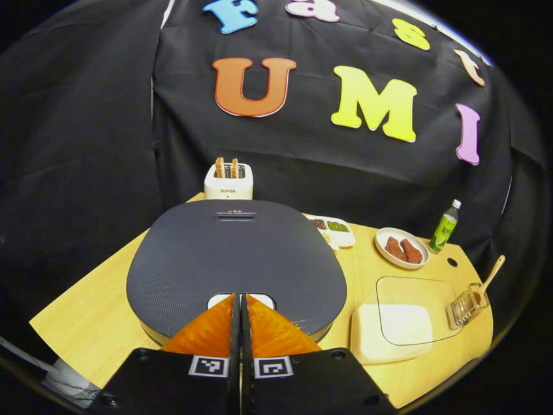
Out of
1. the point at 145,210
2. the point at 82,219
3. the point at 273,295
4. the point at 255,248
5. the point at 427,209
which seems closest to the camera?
the point at 273,295

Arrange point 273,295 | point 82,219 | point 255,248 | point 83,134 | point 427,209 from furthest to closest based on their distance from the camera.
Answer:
point 427,209 > point 82,219 > point 83,134 > point 255,248 > point 273,295

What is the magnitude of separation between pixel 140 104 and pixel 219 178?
0.559m

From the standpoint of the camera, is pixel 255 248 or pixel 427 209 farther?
pixel 427 209

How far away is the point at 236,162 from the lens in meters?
0.568

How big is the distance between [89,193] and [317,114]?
35.30 inches

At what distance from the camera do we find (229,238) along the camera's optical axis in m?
0.189

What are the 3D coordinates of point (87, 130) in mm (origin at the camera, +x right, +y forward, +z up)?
(-630, 443, 321)

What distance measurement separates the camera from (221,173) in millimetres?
510

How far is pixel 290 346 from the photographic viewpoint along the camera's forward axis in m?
0.077

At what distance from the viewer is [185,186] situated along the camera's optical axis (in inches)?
32.69

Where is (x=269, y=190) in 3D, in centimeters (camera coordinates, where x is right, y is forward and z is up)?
(-2.7, 79.7, 7.4)

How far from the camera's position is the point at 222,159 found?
0.540 m

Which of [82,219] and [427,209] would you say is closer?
[82,219]

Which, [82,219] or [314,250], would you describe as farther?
[82,219]

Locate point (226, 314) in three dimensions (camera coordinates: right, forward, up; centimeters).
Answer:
(-2.8, 10.5, -7.1)

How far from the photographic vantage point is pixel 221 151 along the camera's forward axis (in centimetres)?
73.8

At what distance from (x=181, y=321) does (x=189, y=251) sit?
0.239 ft

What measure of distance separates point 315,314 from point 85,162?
0.824 metres

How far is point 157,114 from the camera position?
2.198 ft

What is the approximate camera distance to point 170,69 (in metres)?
0.573

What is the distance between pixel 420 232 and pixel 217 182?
864 millimetres

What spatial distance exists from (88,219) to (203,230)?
0.740 metres
